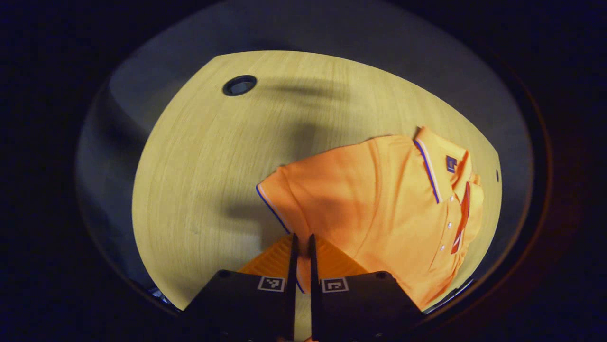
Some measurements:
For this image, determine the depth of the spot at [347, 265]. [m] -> 0.083 m.
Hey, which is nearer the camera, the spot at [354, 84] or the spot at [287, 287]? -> The spot at [287, 287].
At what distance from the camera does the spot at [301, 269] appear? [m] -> 0.121 m.
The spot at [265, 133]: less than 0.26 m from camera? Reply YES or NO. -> YES.
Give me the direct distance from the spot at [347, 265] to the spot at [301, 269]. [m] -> 0.061 m.
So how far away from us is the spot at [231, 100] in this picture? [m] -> 0.180 m.
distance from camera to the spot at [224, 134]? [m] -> 0.169 m.
